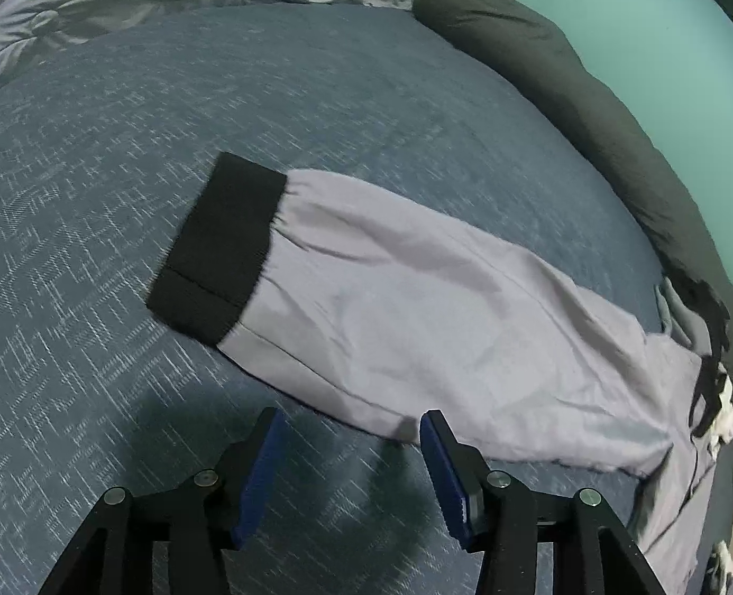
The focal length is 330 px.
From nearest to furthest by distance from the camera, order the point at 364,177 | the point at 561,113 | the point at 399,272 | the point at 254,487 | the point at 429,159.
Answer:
the point at 254,487, the point at 399,272, the point at 364,177, the point at 429,159, the point at 561,113

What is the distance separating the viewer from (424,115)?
31.7 cm

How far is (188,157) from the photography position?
0.163 m

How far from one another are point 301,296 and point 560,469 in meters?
0.207

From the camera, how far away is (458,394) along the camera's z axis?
14.8 cm

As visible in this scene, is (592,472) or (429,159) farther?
(429,159)

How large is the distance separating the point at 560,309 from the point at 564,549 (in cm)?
19.8

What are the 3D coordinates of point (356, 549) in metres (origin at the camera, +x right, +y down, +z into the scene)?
(-0.003, 0.104, 0.107)

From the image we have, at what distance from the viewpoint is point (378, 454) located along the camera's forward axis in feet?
0.434

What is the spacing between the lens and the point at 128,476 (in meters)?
0.085

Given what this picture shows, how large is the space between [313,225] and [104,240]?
0.105m

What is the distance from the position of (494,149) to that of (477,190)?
12.6 centimetres

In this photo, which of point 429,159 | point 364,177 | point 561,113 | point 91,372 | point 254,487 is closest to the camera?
point 254,487

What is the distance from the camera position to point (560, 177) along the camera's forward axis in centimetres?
42.6

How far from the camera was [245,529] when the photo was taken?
0.060 meters

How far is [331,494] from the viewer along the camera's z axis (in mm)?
116

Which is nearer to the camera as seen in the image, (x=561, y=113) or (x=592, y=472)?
(x=592, y=472)

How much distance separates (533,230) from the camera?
0.295 metres

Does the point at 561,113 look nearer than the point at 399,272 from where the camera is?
No

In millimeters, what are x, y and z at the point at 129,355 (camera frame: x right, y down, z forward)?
(-95, 21, 106)

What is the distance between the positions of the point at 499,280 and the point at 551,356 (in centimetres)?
6.4

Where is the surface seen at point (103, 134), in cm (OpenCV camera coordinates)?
(-16.9, -11.5, 14.5)

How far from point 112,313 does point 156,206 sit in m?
0.062
